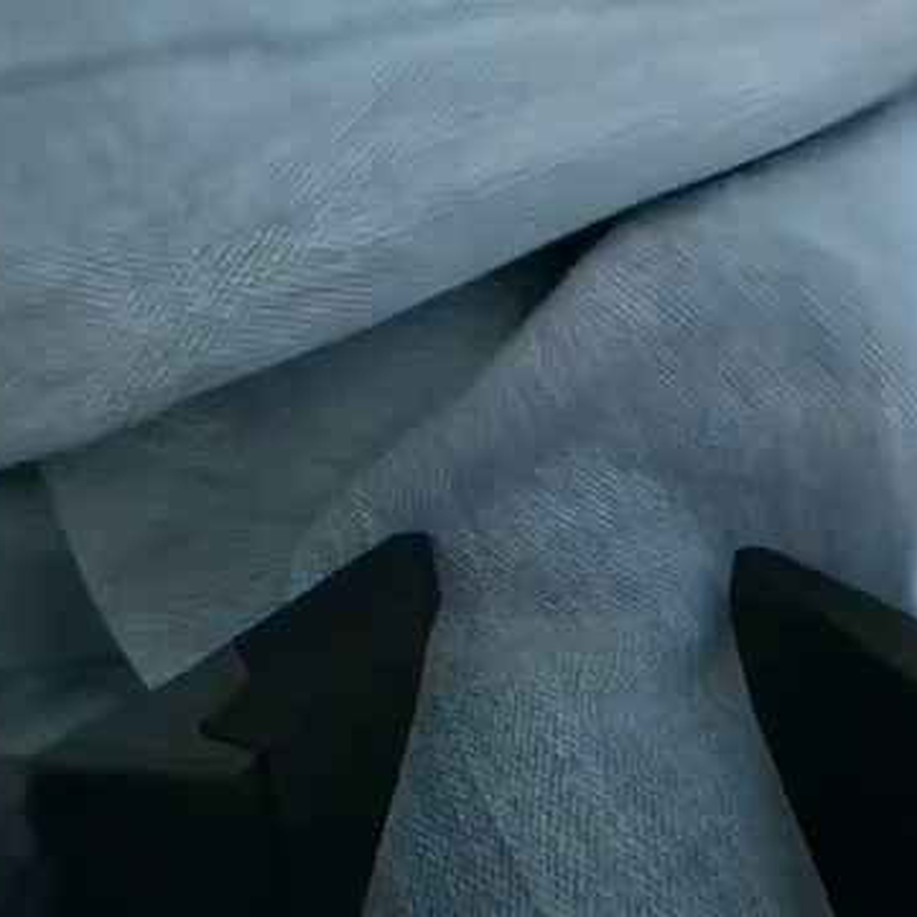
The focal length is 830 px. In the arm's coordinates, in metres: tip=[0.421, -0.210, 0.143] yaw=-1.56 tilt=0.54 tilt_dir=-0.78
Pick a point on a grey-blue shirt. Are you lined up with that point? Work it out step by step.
Grey-blue shirt: pixel (648, 510)
Spot straight below the gripper: (570, 602)
Gap right in the picture ≈ 0.007 m
Gap up in the picture ≈ 0.013 m
Picture right, in the arm's axes = (cos(yaw), sin(yaw)) = (cos(-1.56), sin(-1.56)) = (0.011, -1.000)
Picture up, in the arm's axes = (-sin(yaw), cos(yaw)) = (1.000, 0.011)
Move = gap right · picture right + gap up · picture up = 0.007 · (0.011, -1.000) + 0.013 · (1.000, 0.011) = (0.013, -0.007) m
Goal = tip + move = (0.421, -0.210) + (0.013, -0.007) = (0.434, -0.217) m
Length of the move = √(0.013² + (-0.007)²) = 0.015 m
Lined up (within 0.02 m)? 0.015 < 0.02, so yes
